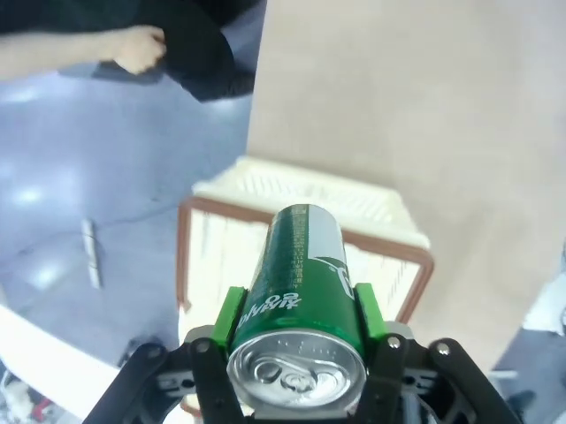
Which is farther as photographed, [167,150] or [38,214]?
[38,214]

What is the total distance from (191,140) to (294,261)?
4.589 ft

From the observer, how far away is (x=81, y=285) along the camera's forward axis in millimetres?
1918

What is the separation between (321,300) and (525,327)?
2.808 ft

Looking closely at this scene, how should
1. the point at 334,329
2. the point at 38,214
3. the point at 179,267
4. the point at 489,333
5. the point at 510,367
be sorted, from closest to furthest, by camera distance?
the point at 334,329
the point at 179,267
the point at 489,333
the point at 510,367
the point at 38,214

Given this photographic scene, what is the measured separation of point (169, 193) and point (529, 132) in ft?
4.905

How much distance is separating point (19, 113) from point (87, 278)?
1.236 metres

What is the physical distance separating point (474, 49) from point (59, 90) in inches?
76.70

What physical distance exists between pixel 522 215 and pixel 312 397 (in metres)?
0.513

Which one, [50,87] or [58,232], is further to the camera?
[58,232]

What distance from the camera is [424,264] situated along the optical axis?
0.277m

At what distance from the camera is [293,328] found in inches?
3.83

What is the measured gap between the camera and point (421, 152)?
16.96 inches

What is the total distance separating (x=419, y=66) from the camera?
1.264 ft

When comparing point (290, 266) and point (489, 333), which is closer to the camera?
point (290, 266)

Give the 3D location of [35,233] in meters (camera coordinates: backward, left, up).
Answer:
(-1.839, 1.785, -0.115)

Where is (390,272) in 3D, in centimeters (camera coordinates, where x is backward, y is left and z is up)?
(-29.0, -10.3, -5.2)

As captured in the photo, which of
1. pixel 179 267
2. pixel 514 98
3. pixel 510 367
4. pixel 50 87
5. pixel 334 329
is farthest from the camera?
pixel 510 367

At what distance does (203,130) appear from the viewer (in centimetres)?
138.7

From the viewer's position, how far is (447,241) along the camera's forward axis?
1.551 ft

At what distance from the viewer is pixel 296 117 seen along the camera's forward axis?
44.6 cm

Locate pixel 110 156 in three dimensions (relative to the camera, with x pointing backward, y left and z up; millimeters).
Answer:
(-1516, 908, 323)

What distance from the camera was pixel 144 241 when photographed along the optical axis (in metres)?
1.670
